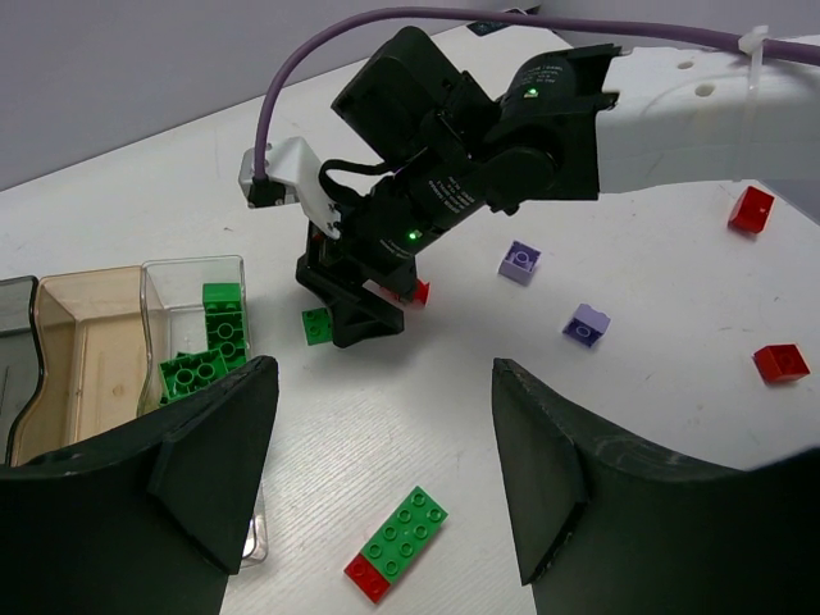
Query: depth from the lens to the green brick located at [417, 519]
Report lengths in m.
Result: 0.370
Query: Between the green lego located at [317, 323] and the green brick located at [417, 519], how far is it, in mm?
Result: 195
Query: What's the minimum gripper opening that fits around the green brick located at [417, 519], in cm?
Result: 3.1
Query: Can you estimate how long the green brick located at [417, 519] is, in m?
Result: 0.062
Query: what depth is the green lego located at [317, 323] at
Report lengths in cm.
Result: 46.9
